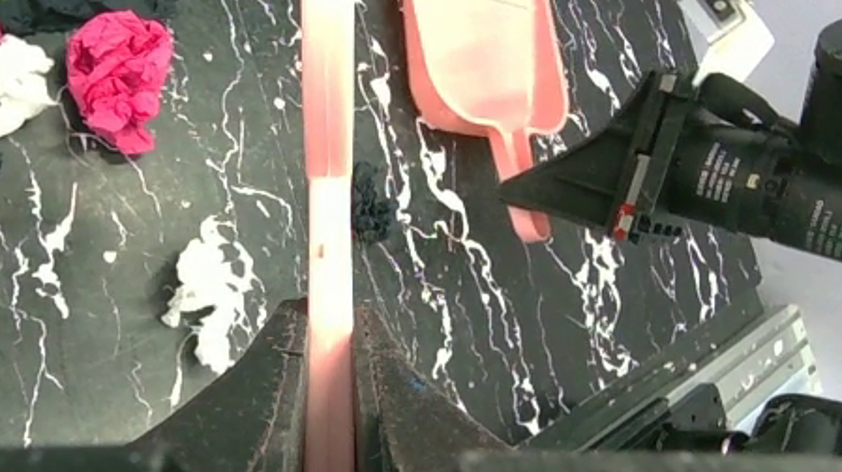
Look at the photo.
**Tell me if the paper scraps seen at (x=120, y=81) would slide into a 30mm opening without touching the sides. Answer in JSON.**
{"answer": false}

**Looking at this photo, what's the depth of the pink brush seen at (x=329, y=60), in millimetres? Answer in JSON.**
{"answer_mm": 136}

**What is the depth value of the bench seen at (x=34, y=323), in millimetres? Answer in JSON.**
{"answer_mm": 331}

